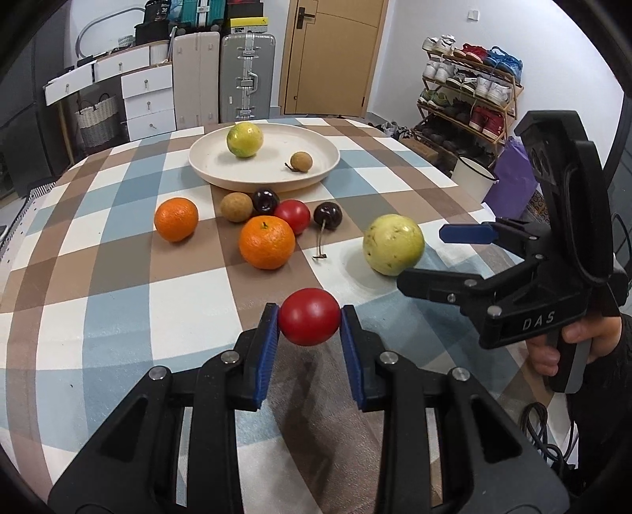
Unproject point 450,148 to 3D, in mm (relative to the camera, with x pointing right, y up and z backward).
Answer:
(1027, 724, -1441)

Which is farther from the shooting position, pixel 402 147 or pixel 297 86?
pixel 297 86

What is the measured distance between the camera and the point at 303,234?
25.5 cm

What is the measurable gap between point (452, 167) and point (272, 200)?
1.745m

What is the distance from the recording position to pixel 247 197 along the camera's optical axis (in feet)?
0.808

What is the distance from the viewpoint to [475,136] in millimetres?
1365

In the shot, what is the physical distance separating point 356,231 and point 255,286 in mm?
131

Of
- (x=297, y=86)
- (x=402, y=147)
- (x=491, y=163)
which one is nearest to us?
(x=402, y=147)

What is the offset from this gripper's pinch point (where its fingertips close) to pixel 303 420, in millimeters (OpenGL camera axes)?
(-4, -78, -1)

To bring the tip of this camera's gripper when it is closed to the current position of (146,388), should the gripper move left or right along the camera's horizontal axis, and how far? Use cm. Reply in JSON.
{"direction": "left", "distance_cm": 5.1}

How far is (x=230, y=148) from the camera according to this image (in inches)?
12.91

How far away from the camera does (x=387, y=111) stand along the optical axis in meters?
2.260

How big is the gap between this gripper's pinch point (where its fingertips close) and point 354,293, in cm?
9.0

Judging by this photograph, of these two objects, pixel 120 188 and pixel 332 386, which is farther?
pixel 120 188

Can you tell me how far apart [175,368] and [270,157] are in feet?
1.059

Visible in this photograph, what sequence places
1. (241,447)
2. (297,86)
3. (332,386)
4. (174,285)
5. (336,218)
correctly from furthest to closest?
(297,86) > (336,218) > (174,285) > (332,386) > (241,447)

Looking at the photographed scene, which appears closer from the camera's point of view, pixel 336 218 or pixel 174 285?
pixel 174 285

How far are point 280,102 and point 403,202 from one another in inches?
91.52

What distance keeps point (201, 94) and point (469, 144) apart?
1956mm

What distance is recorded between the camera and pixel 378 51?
6.391 ft

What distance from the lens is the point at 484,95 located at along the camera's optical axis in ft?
3.302

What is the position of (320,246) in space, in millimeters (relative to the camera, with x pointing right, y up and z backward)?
(11, 2, -240)

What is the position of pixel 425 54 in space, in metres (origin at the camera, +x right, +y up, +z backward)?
(1.059, 1.764, -1.488)

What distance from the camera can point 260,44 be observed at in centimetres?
121.9

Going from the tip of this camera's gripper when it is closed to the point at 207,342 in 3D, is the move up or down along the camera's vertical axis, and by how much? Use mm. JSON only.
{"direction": "down", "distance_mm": 35}

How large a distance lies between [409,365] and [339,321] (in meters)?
0.052

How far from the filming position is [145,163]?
337mm
